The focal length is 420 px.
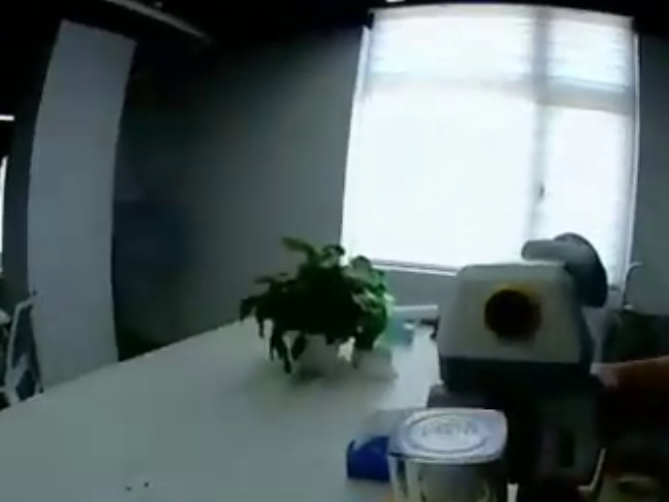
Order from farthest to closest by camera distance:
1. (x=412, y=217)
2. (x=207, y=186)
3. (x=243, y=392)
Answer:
(x=207, y=186)
(x=412, y=217)
(x=243, y=392)

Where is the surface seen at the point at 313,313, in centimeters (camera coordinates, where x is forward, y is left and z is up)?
(105.1, 5.4, -15.7)

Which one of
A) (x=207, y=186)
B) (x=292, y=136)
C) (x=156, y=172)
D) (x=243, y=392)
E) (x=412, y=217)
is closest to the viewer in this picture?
(x=243, y=392)

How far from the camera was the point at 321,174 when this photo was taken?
9.106 feet

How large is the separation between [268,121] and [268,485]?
273.3 cm

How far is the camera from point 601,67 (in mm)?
2018

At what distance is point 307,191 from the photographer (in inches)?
110.91

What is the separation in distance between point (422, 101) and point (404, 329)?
1.670 meters

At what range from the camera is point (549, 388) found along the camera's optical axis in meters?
0.169

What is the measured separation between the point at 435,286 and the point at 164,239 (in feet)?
7.622

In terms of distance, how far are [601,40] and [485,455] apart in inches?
112.42

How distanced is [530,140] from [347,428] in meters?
2.108

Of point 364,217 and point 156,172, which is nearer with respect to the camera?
point 364,217

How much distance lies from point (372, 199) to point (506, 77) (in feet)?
3.808

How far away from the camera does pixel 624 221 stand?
78.54 inches

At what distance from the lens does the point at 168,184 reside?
3.374 metres

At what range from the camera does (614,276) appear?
6.634 feet

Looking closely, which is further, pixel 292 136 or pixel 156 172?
pixel 156 172

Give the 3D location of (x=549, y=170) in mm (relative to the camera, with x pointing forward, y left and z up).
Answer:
(2193, -1227, 522)

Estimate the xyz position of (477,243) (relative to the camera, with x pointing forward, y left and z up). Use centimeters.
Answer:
(240.7, -85.1, 6.0)

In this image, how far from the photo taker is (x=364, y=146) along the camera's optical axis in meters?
2.707

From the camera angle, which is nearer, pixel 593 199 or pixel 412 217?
pixel 593 199

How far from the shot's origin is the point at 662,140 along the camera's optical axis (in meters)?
1.829
